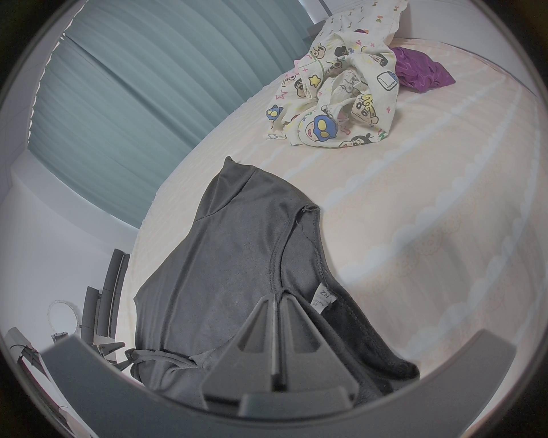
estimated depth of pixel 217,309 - 16.2 cm
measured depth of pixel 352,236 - 12.6 cm
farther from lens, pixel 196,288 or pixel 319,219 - pixel 196,288
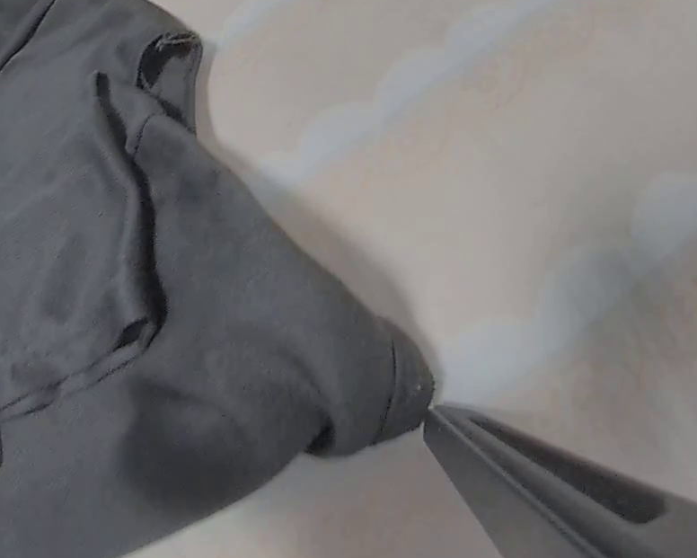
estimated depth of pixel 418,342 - 11.5 cm
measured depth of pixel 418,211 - 12.5 cm
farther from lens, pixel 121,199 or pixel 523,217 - pixel 121,199
